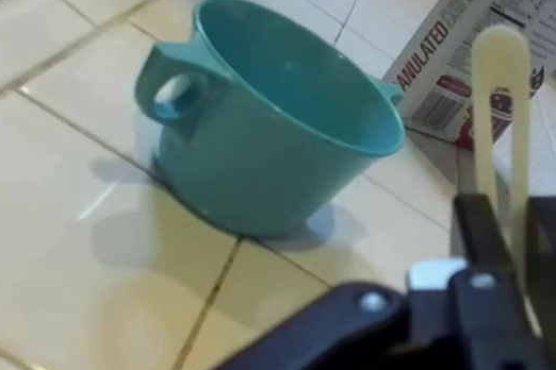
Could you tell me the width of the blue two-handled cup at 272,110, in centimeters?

8.6 cm or so.

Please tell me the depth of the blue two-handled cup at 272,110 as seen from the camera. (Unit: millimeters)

265 mm, roughly.

